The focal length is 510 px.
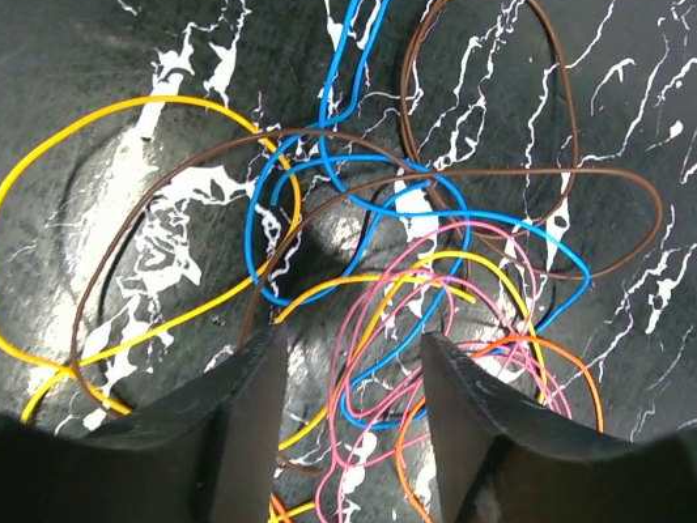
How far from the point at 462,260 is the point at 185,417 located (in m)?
0.146

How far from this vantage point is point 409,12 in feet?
0.607

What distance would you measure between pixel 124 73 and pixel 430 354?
0.438 ft

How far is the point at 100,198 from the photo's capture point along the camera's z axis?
175 mm

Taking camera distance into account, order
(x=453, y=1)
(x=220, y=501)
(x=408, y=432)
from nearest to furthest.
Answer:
1. (x=220, y=501)
2. (x=453, y=1)
3. (x=408, y=432)

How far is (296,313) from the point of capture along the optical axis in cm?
19.6

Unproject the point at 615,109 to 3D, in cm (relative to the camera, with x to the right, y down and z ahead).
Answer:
(11.0, -6.3, 20.8)

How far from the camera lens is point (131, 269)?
0.594ft

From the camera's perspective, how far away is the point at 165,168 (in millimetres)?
178

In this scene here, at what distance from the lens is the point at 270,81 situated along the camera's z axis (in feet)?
0.589

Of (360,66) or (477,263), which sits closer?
(360,66)

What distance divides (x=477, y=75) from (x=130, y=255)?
0.472 ft

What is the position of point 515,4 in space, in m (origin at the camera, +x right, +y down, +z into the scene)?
(0.063, -0.097, 0.192)

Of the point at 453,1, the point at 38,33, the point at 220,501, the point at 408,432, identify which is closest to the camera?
the point at 220,501

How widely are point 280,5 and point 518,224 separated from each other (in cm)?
11.4

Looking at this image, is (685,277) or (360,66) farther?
(685,277)

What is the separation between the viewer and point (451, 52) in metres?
0.190

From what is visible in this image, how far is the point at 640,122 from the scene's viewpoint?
211 mm

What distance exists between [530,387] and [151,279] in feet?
0.539

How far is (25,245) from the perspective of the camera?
6.82 inches

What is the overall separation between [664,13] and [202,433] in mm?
236

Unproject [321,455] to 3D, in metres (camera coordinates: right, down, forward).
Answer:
(-0.011, 0.080, 0.208)

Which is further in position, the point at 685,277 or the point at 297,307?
the point at 685,277
